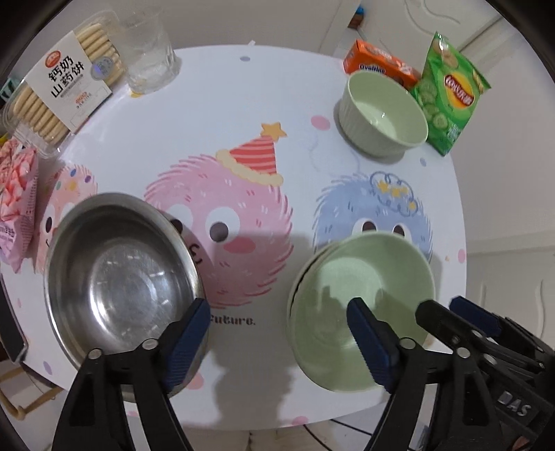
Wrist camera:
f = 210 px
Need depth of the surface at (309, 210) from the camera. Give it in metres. 0.215 metres
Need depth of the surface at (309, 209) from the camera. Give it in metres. 0.215 metres
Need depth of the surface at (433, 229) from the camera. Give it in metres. 0.246 metres
